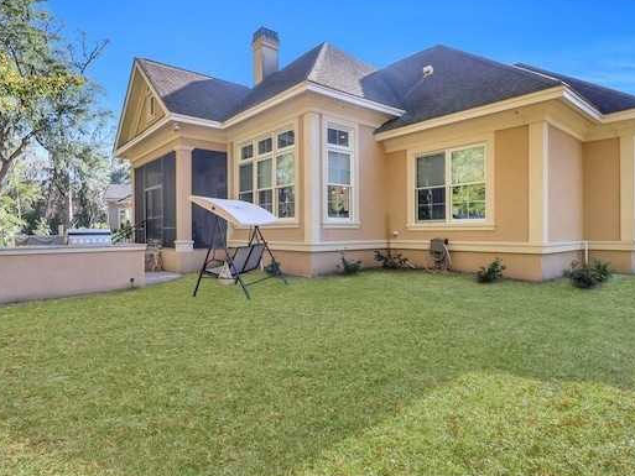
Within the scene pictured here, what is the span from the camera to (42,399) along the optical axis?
8.25 ft

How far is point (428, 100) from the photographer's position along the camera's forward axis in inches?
348

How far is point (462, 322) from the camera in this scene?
4385mm

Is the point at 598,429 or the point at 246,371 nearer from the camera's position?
the point at 598,429

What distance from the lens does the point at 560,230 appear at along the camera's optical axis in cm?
745

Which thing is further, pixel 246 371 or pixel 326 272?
pixel 326 272

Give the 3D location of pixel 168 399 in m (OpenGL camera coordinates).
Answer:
(-1.03, -1.12, -2.51)

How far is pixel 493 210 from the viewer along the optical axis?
7525 millimetres

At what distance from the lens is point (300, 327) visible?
4.27 metres

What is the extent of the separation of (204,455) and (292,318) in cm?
276

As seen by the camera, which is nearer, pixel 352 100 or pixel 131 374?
pixel 131 374

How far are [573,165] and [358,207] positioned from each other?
4.62 m

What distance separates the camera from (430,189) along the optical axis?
8.58 meters

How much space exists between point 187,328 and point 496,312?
12.7 feet

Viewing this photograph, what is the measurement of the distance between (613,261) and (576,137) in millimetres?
2771

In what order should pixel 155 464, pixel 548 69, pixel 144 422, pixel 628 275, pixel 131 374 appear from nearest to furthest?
1. pixel 155 464
2. pixel 144 422
3. pixel 131 374
4. pixel 628 275
5. pixel 548 69

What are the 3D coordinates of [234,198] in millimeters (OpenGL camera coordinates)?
(-2357, 1129, -10311)

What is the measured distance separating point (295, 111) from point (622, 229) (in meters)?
7.44

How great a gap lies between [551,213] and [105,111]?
53.9ft

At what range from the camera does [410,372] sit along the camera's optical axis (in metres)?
2.95

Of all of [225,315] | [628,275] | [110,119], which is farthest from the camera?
[110,119]

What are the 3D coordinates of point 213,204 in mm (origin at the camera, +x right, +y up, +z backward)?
(-1725, 557, -6015)

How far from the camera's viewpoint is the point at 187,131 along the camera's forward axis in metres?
9.86
